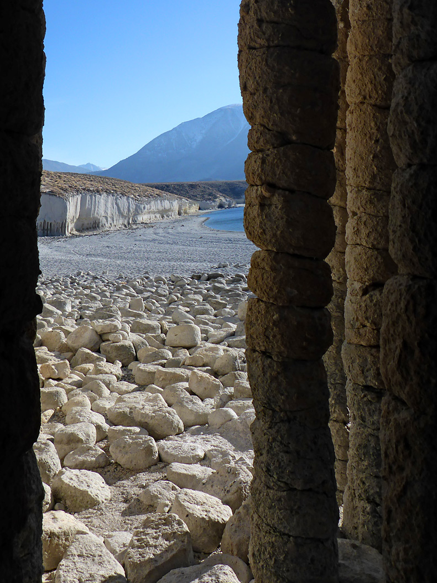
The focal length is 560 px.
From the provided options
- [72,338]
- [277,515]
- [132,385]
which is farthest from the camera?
[72,338]

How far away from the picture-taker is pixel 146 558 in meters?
3.19

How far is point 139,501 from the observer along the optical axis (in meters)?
4.27

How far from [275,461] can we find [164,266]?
15.5m

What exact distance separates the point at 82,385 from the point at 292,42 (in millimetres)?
5013

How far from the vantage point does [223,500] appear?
402cm

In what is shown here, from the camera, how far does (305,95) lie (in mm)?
2845

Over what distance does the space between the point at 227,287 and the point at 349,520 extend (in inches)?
372

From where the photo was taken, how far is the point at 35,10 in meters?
1.65

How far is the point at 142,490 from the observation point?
428 cm

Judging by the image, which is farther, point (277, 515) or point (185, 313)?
point (185, 313)

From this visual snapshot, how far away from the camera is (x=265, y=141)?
2940 millimetres

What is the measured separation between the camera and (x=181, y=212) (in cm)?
4996

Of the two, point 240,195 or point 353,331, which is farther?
point 240,195

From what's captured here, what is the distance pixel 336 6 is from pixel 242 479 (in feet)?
12.6

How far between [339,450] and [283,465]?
1.95 m

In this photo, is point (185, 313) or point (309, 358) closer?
point (309, 358)

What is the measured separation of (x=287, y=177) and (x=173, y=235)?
1075 inches

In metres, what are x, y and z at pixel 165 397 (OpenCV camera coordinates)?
(-0.59, 1.18, 6.18)

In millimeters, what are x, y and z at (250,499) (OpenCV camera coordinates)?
(182, 1169, 3129)

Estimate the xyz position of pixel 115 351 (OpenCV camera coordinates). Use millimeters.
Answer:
(-1420, 831, 7694)

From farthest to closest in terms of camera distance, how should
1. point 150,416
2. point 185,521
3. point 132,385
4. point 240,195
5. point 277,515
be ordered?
point 240,195 > point 132,385 > point 150,416 > point 185,521 > point 277,515

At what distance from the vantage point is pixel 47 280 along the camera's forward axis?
15215mm
